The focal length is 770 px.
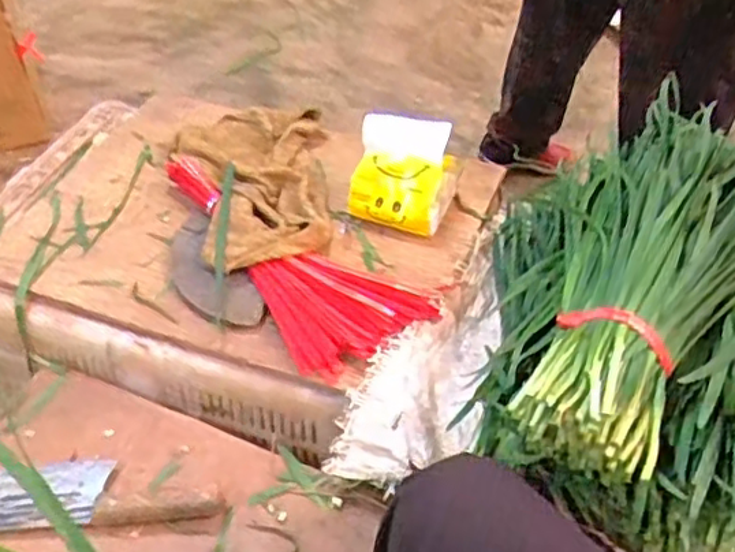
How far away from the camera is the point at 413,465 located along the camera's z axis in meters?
0.681

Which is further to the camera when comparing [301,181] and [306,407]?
[301,181]

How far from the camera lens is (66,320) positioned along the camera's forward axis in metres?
0.824

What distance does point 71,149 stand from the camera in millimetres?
1042

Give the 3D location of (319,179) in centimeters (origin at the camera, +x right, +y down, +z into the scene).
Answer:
(-6.2, -12.2, 98.3)

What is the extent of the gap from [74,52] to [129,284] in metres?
1.037

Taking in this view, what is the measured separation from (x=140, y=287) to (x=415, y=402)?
330 mm

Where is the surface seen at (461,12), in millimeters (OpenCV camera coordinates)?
(284, -797, 2347)

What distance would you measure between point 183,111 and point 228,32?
1.021m

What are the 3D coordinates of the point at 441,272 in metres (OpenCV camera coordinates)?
(0.083, -0.004, 0.860)

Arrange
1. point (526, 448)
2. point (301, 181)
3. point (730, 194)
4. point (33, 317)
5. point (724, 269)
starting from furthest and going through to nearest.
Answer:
point (301, 181), point (33, 317), point (730, 194), point (724, 269), point (526, 448)

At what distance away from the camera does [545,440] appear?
23.23 inches

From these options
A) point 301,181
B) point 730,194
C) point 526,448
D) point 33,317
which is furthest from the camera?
point 301,181

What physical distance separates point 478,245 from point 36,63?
119.1cm

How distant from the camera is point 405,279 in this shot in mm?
840

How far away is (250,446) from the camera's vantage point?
77.4cm

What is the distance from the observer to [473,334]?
2.713 feet

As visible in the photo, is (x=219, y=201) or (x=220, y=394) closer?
(x=220, y=394)

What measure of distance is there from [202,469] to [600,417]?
400 millimetres

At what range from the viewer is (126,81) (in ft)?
5.750

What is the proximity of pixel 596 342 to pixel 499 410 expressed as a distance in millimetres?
98

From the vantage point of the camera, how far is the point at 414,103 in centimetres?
194.2

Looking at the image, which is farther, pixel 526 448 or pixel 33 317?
pixel 33 317
